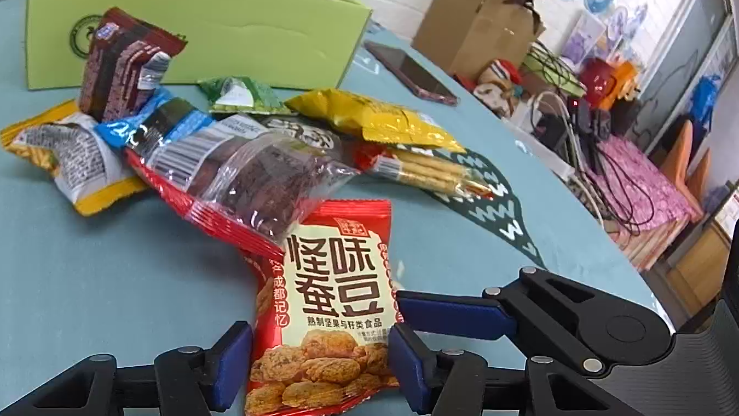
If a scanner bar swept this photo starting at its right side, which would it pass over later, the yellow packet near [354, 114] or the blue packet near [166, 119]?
the blue packet

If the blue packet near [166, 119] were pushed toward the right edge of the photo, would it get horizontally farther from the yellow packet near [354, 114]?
no

